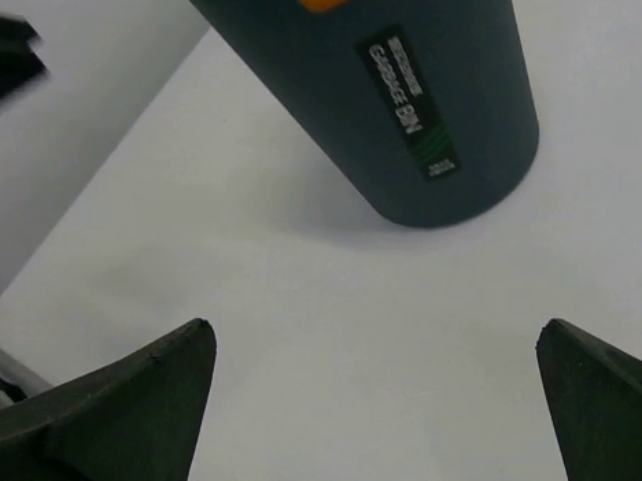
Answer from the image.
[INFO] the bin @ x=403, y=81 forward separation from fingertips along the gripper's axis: 18.6 cm
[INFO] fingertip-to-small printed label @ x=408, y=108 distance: 19.6 cm
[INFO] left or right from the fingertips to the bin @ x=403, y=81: right
